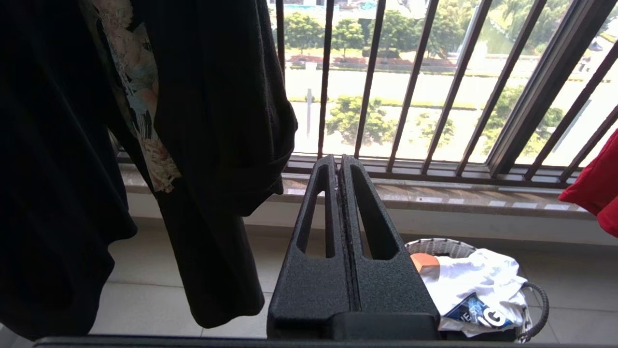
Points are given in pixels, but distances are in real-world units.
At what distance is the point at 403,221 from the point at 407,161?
23.6 centimetres

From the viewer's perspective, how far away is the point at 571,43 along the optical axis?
2.828 feet

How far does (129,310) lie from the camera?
1162mm

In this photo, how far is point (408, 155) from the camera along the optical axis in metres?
1.201

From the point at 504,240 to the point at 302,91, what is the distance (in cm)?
101.7

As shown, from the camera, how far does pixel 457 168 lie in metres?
1.168

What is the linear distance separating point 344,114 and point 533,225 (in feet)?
2.782

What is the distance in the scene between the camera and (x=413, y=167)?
1193 mm

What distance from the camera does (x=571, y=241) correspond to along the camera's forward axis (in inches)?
49.24

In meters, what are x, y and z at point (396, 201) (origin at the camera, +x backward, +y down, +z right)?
(-1.161, 0.080, 0.323)

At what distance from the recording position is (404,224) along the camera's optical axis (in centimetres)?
125.1

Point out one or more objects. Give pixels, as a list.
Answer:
- black t-shirt (203,111)

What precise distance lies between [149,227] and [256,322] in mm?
670

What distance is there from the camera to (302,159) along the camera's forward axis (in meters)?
1.230

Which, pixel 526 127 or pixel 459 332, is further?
pixel 526 127

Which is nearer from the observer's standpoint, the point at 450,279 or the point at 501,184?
the point at 450,279

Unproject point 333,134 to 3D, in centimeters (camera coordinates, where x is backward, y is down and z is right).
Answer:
(-115.5, -16.6, 8.9)
